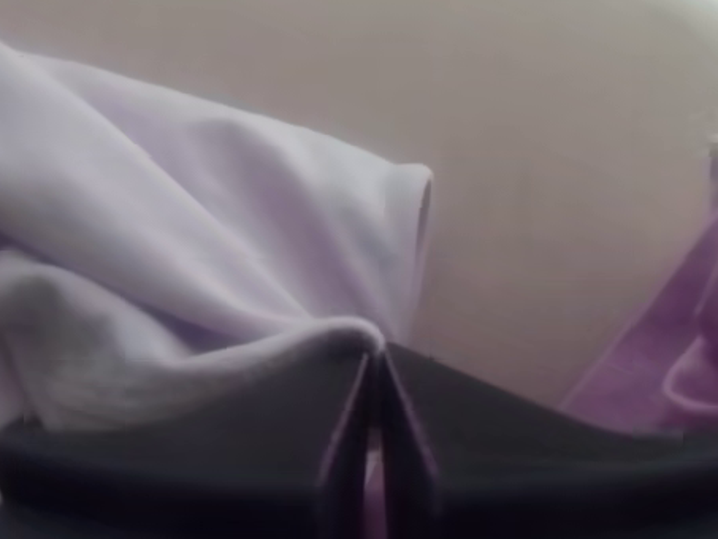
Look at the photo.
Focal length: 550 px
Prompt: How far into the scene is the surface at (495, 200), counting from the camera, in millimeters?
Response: 173 mm

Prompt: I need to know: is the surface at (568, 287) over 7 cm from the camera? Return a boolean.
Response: true

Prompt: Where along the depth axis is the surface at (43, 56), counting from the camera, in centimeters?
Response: 19.8 cm

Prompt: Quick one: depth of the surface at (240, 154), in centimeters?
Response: 14.9 cm

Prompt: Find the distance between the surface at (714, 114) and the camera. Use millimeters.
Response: 180 mm

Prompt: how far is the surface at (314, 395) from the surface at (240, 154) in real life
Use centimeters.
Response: 9.7 cm

